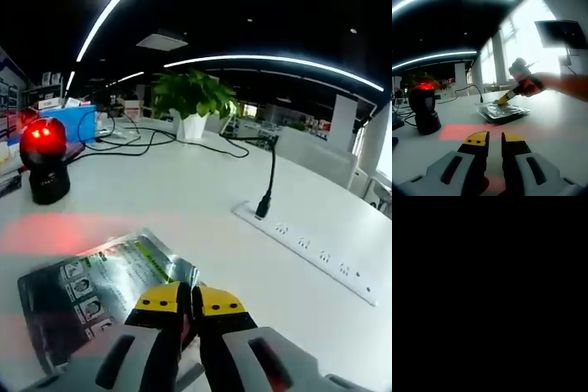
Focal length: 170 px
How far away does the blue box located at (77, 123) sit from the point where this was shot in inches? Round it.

Somewhere near 18 inches.

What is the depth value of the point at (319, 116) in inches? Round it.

It's 141 inches away.

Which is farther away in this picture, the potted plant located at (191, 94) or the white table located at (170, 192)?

Probably the potted plant.

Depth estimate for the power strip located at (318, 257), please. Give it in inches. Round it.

Around 7 inches.

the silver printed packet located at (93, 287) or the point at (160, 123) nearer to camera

The nearer one is the silver printed packet located at (93, 287).

